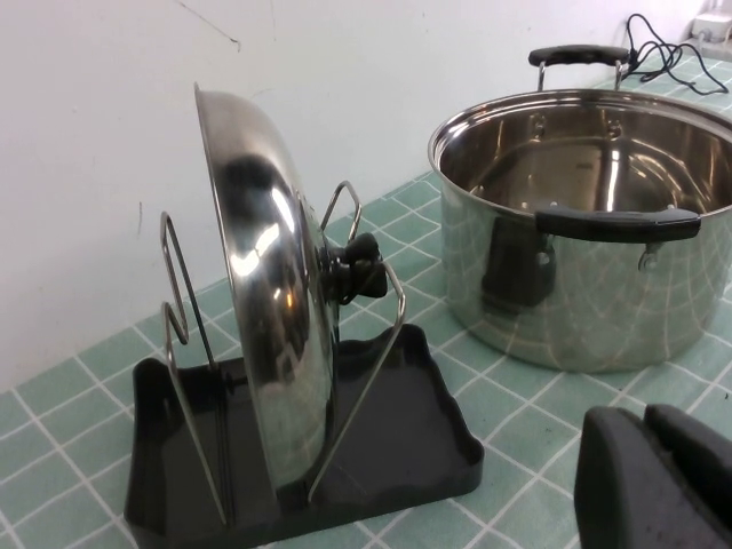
Of the point at (583, 288) and the lid at (269, 332), the more remote from the camera is the point at (583, 288).
Of the point at (269, 95) and the point at (542, 36), the lower depth value goes to the point at (269, 95).
The point at (32, 452) appears at a camera distance of 47.4 cm.
The point at (157, 159) is at a depth of 54.3 cm.
